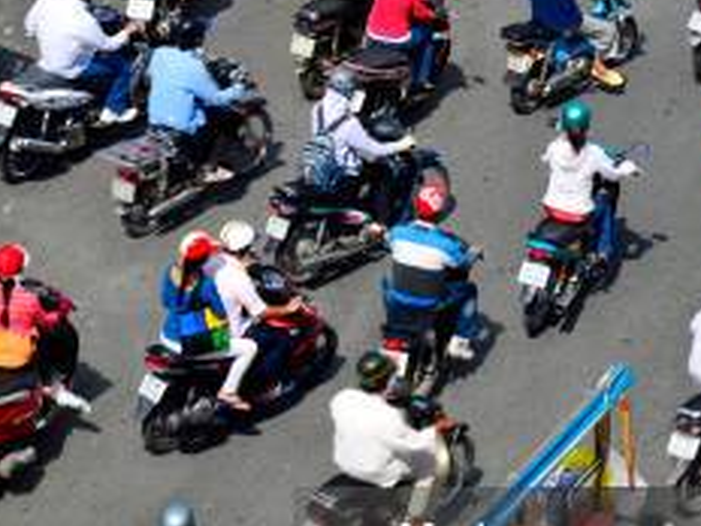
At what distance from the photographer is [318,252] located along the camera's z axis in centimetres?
3019

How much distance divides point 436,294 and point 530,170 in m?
3.90

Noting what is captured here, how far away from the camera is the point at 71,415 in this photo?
93.9ft

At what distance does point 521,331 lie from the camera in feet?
97.3

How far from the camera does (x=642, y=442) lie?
28271 mm

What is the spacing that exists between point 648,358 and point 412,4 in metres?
4.60

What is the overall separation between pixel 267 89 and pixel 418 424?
7.45 meters

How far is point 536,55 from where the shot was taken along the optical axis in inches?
1273

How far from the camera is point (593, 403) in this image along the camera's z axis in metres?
25.3

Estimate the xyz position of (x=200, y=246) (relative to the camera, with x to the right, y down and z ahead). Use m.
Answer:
(-1.22, -0.14, 27.33)

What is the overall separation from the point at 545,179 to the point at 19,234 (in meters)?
4.99

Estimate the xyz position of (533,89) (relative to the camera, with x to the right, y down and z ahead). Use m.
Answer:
(1.76, -1.68, 32.48)

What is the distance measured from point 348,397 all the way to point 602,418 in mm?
2023

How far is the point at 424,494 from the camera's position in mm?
26569

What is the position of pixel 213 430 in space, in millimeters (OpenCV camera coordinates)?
(-1163, 1422, 28267)

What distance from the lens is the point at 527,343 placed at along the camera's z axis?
29.5m

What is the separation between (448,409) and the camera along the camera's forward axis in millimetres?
28704
